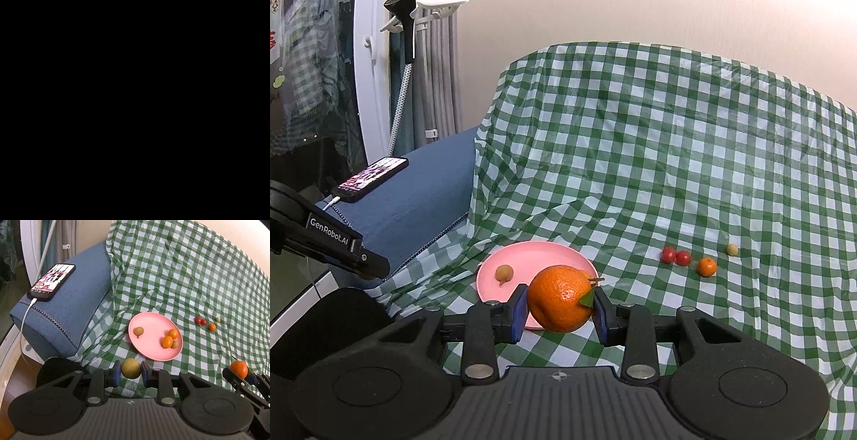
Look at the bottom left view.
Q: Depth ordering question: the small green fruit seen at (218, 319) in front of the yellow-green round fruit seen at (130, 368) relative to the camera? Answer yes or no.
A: No
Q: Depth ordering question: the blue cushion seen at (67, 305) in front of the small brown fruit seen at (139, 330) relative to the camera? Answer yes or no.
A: Yes
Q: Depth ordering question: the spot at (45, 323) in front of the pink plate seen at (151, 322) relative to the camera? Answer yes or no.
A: Yes
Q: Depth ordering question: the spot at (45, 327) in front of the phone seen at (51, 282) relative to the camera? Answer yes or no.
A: Yes
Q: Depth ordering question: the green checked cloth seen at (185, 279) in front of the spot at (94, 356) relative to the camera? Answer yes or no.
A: No
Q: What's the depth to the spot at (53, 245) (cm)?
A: 53.1 centimetres.
